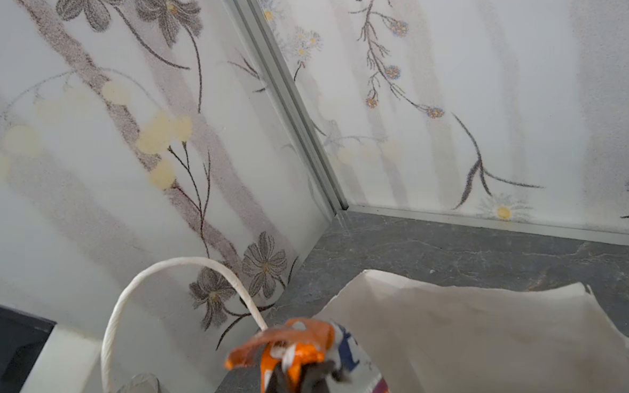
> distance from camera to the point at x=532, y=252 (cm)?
50.7
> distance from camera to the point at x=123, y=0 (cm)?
44.6
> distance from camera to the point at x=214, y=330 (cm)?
59.4
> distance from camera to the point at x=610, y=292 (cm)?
43.4
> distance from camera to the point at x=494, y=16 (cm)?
42.3
